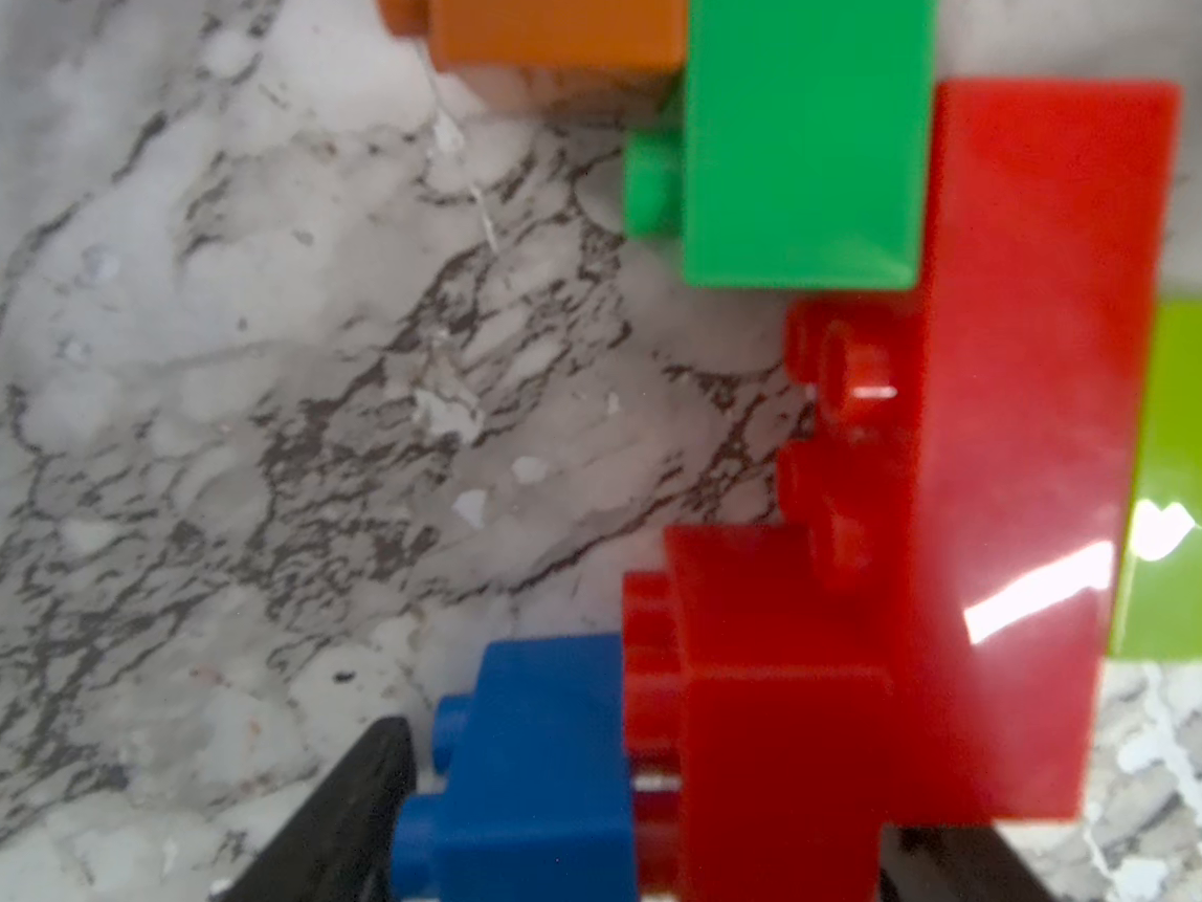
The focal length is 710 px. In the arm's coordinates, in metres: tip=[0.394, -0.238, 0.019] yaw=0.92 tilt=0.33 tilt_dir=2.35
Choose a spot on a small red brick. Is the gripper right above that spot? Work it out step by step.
Small red brick: at (768, 752)
Going straight down, the gripper lands at: (629, 747)
Gap right in the image ≈ 0.011 m
Gap up in the image ≈ 0.021 m
Image right, in the arm's axes = (cos(yaw), sin(yaw)) = (cos(0.92), sin(0.92)) = (0.606, 0.796)
Image up, in the arm's axes = (-sin(yaw), cos(yaw)) = (-0.796, 0.606)
Move = gap right × image right + gap up × image up = 0.011 × (0.606, 0.796) + 0.021 × (-0.796, 0.606) = (-0.010, 0.021) m
New position = tip + move = (0.394, -0.238) + (-0.010, 0.021) = (0.384, -0.217) m
Length of the move = √((-0.010)² + 0.021²) = 0.023 m
Lined up (within 0.02 m)? 0.023 ≥ 0.02, so no
